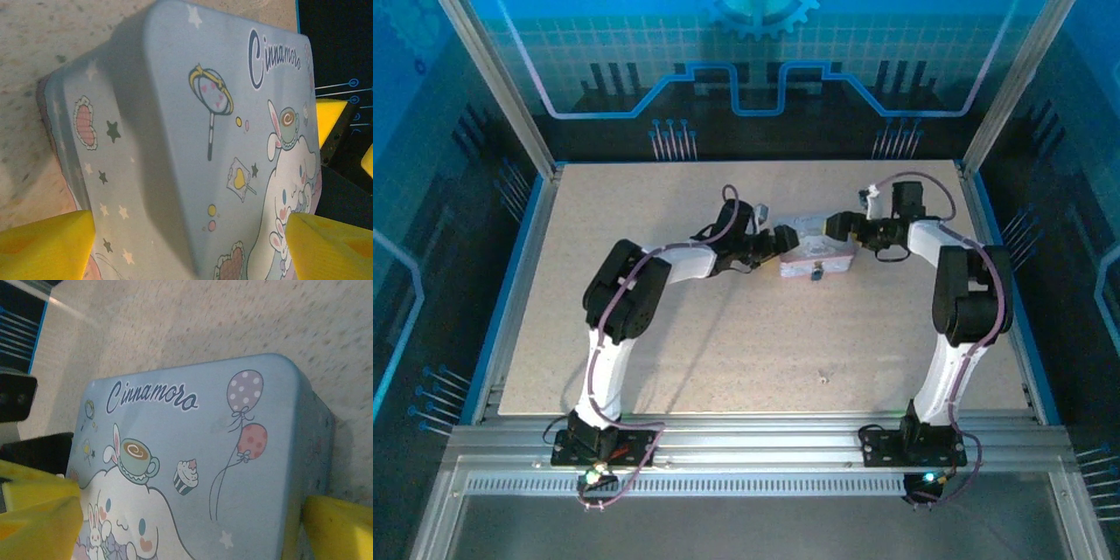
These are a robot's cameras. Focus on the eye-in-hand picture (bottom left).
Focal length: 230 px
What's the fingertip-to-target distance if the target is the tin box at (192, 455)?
My estimate: 0.8 inches.
